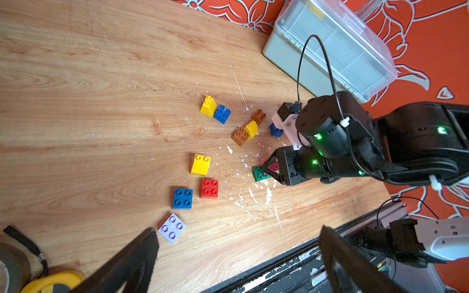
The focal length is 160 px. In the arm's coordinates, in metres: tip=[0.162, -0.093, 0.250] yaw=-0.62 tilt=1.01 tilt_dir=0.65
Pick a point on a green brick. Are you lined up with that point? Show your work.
Green brick: pixel (258, 174)
Spot straight below the gripper: (180, 233)
Error right in the picture ≈ 0.163 m
Error up in the picture ≈ 0.115 m
Picture right, in the arm's axes = (cos(yaw), sin(yaw)) = (cos(-0.62), sin(-0.62)) = (0.814, -0.581)
Picture up, in the arm's axes = (-sin(yaw), cos(yaw)) = (0.581, 0.814)
Move = error right × picture right + error up × picture up = 0.163 × (0.814, -0.581) + 0.115 × (0.581, 0.814) = (0.199, -0.001) m
New position = tip + move = (0.162, -0.093) + (0.199, -0.001) = (0.361, -0.094) m
Length of the move = √(0.199² + (-0.001)²) = 0.199 m
Lined up (within 0.02 m)? 0.199 ≥ 0.02, so no
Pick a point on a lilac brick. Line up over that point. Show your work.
Lilac brick: pixel (172, 228)
Spot straight below the gripper: (180, 233)
Error right in the picture ≈ -0.014 m
Error up in the picture ≈ 0.006 m
Picture right, in the arm's axes = (cos(yaw), sin(yaw)) = (cos(-0.62), sin(-0.62)) = (0.814, -0.581)
Picture up, in the arm's axes = (-sin(yaw), cos(yaw)) = (0.581, 0.814)
Move = error right × picture right + error up × picture up = -0.014 × (0.814, -0.581) + 0.006 × (0.581, 0.814) = (-0.008, 0.013) m
New position = tip + move = (0.162, -0.093) + (-0.008, 0.013) = (0.154, -0.080) m
Length of the move = √((-0.008)² + 0.013²) = 0.015 m
Lined up to begin with (within 0.02 m)? 0.015 < 0.02, so yes
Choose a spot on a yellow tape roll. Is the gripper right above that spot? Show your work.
Yellow tape roll: pixel (50, 281)
Spot straight below the gripper: (180, 233)
Error right in the picture ≈ -0.143 m
Error up in the picture ≈ -0.046 m
Picture right, in the arm's axes = (cos(yaw), sin(yaw)) = (cos(-0.62), sin(-0.62)) = (0.814, -0.581)
Picture up, in the arm's axes = (-sin(yaw), cos(yaw)) = (0.581, 0.814)
Move = error right × picture right + error up × picture up = -0.143 × (0.814, -0.581) + (-0.046) × (0.581, 0.814) = (-0.143, 0.046) m
New position = tip + move = (0.162, -0.093) + (-0.143, 0.046) = (0.019, -0.047) m
Length of the move = √((-0.143)² + 0.046²) = 0.150 m
Lined up (within 0.02 m)? 0.150 ≥ 0.02, so no
